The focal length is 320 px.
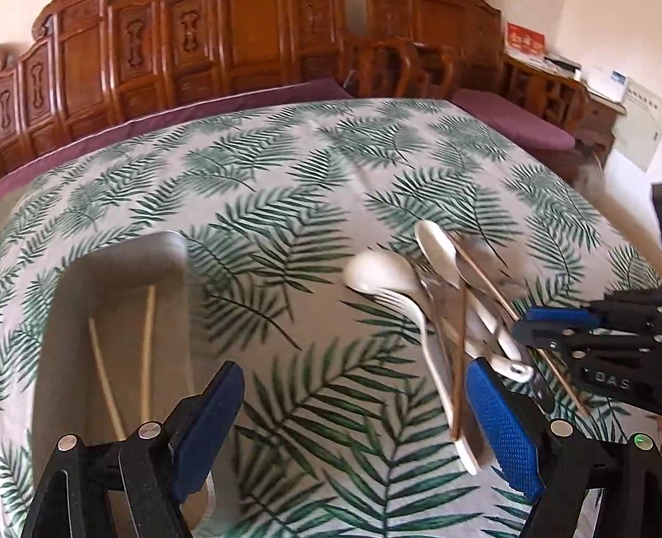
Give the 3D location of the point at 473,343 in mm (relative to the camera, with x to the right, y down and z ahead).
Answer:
(105, 55, 218)

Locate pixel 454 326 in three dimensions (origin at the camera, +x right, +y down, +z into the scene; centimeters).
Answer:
(9.4, 4.3, 23.0)

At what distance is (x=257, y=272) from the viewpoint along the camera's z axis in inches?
10.57

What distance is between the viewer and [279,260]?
10.96 inches

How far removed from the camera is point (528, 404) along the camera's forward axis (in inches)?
3.08

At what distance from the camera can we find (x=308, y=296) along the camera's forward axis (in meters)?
0.252

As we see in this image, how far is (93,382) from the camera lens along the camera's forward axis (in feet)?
0.611

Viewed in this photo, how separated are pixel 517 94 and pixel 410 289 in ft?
4.825

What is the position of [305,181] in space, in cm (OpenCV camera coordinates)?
(-3.0, -10.3, 37.0)

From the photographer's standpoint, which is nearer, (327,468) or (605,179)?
(327,468)

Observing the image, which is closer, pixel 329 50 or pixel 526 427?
pixel 526 427

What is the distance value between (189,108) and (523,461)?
3.911 ft

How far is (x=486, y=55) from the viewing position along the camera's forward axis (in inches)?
45.63

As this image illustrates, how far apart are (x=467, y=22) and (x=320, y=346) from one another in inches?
62.02

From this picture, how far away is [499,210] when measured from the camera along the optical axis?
0.343 metres

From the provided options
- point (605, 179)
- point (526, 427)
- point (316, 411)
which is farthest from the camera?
point (605, 179)

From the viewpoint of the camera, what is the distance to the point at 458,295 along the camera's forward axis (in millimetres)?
252

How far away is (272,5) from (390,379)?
129.2cm

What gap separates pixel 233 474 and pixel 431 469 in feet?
0.380

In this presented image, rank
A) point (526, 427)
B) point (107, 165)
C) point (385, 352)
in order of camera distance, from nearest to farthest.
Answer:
point (526, 427) → point (385, 352) → point (107, 165)

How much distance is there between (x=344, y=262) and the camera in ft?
0.909

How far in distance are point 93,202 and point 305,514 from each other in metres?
0.452

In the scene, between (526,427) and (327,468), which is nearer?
(526,427)
